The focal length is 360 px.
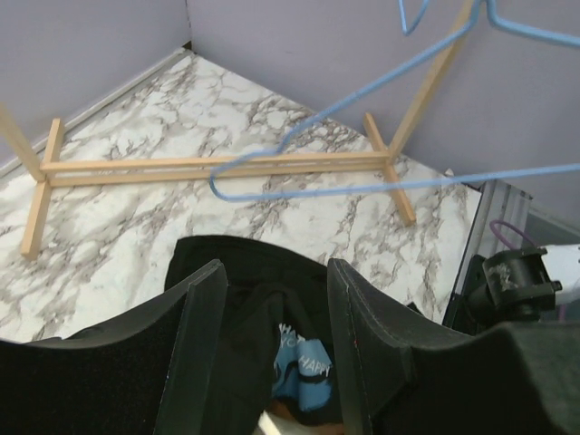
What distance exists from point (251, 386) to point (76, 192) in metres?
0.48

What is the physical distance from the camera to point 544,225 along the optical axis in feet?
2.22

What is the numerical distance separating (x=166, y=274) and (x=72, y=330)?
0.442ft

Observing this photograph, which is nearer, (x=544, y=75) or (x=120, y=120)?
(x=544, y=75)

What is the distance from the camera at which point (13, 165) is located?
58.4 centimetres

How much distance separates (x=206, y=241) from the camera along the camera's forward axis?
1.746 feet

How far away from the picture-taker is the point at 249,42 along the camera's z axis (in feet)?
2.54

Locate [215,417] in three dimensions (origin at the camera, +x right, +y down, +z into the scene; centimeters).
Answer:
(-5.5, 13.7, 24.7)

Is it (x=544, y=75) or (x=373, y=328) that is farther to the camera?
(x=544, y=75)

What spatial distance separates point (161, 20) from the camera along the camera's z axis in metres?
0.74

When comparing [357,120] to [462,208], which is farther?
[357,120]

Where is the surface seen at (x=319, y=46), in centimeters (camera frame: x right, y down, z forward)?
(5.2, -34.9, 70.3)

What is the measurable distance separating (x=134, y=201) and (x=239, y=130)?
0.804 feet

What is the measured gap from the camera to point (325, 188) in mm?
651

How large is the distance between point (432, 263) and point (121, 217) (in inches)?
20.20

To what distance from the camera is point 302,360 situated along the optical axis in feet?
1.29

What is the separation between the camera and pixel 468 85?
2.021 feet
